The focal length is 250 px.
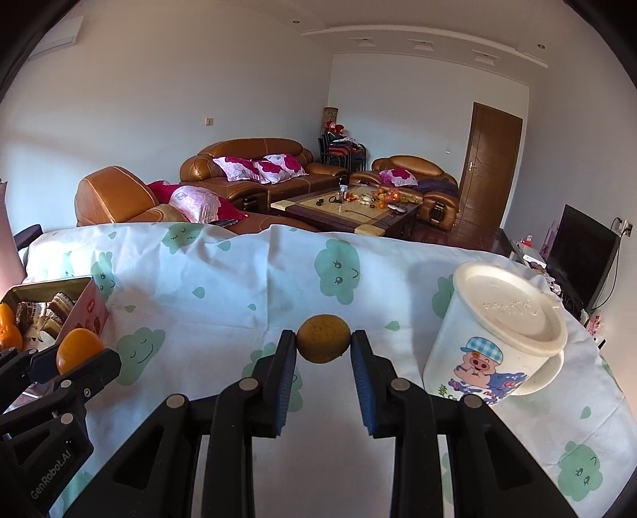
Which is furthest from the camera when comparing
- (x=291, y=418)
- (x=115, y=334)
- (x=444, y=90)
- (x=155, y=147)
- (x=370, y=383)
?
(x=444, y=90)

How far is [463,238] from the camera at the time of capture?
2.92 m

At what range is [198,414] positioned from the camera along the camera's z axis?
6.3cm

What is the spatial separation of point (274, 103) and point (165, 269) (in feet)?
11.84

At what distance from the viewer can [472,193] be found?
131.62 inches

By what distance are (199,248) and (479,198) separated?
4.32m

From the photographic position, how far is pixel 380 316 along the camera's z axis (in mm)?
225

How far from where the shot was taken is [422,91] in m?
2.95

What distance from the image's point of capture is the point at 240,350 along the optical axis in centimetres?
19.2

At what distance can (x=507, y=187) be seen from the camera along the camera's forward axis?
2.97m

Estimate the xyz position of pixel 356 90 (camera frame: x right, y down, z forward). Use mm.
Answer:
(627, -3278, 3432)

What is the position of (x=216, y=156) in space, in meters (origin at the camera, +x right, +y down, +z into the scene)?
(-1.099, -1.232, 2.181)

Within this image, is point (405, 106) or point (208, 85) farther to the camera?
point (405, 106)

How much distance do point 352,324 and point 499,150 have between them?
4346 mm

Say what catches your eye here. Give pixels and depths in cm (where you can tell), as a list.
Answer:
- white cartoon mug (494, 339): 10.6 cm
- dark screen (581, 255)
- dull brownish-yellow fruit (323, 338): 11.4 cm
- coffee table (350, 207): 168.6 cm

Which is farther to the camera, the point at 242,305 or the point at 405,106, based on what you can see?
the point at 405,106

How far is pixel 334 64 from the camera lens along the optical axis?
3.32 metres

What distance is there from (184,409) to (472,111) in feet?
14.79
